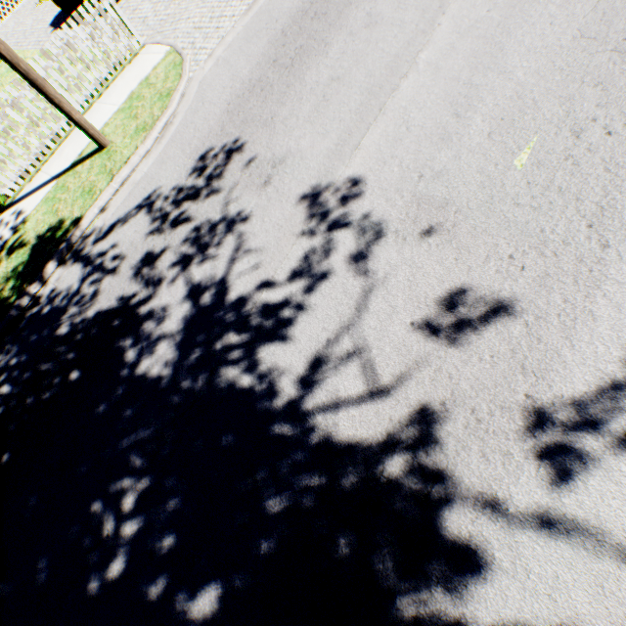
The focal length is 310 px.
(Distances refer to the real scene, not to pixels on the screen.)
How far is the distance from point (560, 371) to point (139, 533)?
14.3 ft

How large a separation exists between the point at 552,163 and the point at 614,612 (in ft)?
12.4

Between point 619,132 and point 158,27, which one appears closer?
point 619,132

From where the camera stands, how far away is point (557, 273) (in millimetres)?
2881

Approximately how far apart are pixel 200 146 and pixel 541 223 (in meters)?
5.50

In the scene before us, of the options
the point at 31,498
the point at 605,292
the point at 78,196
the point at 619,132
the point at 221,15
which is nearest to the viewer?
the point at 605,292

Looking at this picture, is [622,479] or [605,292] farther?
[605,292]

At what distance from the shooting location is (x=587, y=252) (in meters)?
2.86

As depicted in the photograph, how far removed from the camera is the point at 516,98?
12.3 ft

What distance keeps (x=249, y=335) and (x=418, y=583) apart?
2.75 m

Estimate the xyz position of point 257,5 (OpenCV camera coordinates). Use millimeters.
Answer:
(-1239, -6899, 7020)

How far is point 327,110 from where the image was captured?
4840mm

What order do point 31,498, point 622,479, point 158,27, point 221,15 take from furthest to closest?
1. point 158,27
2. point 221,15
3. point 31,498
4. point 622,479

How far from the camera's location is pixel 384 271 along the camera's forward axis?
11.4 feet

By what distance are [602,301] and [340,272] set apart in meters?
2.39

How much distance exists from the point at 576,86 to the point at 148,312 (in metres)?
6.02

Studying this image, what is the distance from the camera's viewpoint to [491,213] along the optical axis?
3311 mm

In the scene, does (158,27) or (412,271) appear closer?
(412,271)

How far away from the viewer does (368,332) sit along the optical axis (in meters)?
3.28

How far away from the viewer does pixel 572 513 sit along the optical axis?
226cm

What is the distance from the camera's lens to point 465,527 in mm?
2426

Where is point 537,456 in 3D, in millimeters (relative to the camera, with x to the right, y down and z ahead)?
(1750, 1117, 2439)

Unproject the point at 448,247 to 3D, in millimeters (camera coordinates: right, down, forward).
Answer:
(1441, -692, 3330)
